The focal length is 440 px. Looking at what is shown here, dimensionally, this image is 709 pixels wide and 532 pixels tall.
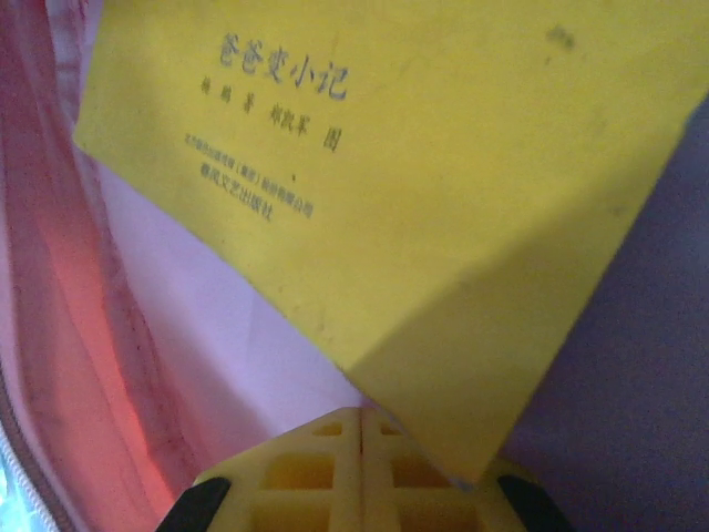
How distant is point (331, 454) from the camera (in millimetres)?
71

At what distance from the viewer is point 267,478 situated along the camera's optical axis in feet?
0.218

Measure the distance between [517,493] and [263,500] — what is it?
3.5cm

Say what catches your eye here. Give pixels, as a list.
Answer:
- thin yellow softcover book (421, 200)

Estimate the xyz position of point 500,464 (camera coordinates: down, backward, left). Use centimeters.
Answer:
(3.0, -6.6, -2.2)

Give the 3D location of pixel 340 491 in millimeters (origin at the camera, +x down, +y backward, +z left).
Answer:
(31, -60, 2)

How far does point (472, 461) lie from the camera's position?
2.41 inches

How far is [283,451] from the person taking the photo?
7.2 cm

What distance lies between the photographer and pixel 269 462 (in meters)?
0.069

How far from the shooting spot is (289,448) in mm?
73

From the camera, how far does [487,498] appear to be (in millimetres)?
58

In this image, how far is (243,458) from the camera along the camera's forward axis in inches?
2.72
